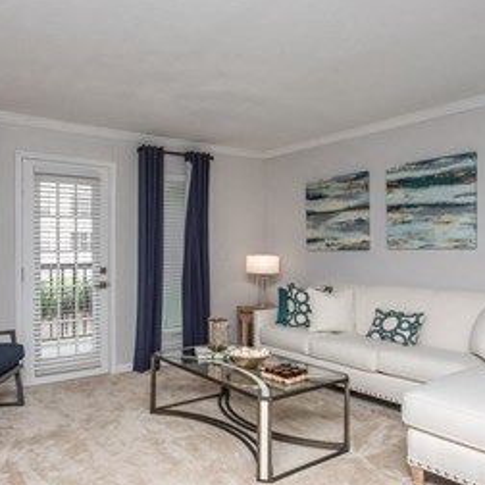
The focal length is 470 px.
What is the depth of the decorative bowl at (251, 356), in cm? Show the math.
Edges: (226, 353), (270, 355)
Actual size ≈ 30.1 cm
Apparent size = √((270 − 226)² + (355 − 353)²) = 44 px
Distance from the camera = focal length × actual size ÷ apparent size = 470 × 30.1 ÷ 44 = 321.5 cm
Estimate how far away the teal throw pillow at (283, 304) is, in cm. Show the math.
Edges: (283, 286), (282, 325)
Actual size ≈ 37.5 cm
Apparent size = √((283 − 282)² + (325 − 286)²) = 39 px
Distance from the camera = focal length × actual size ÷ apparent size = 470 × 37.5 ÷ 39 = 451.9 cm
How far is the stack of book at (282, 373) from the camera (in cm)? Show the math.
Edges: (261, 373), (309, 373)
Actual size ≈ 29.2 cm
Apparent size = 309 − 261 = 48 px
Distance from the camera = focal length × actual size ÷ apparent size = 470 × 29.2 ÷ 48 = 285.9 cm
